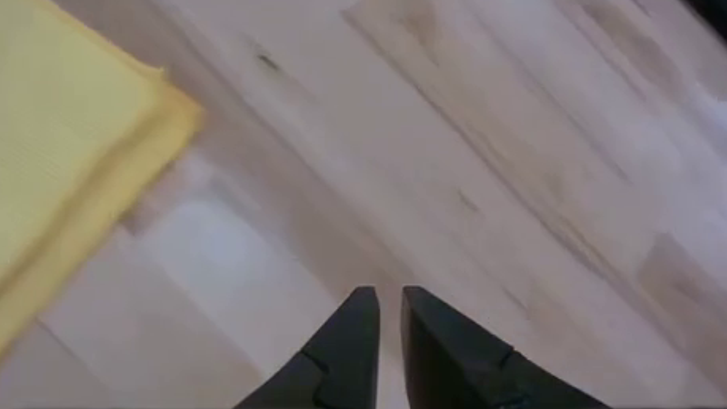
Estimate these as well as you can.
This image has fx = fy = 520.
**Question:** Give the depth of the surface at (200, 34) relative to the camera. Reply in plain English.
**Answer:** The surface at (200, 34) lies at roughly 23.8 centimetres from the camera.

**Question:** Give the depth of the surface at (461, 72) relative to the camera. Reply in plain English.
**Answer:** The surface at (461, 72) lies at roughly 29.0 centimetres from the camera.

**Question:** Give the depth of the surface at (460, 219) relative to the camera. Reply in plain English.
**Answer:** The surface at (460, 219) lies at roughly 25.8 centimetres from the camera.

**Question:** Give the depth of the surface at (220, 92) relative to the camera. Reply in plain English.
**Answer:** The surface at (220, 92) lies at roughly 23.2 centimetres from the camera.

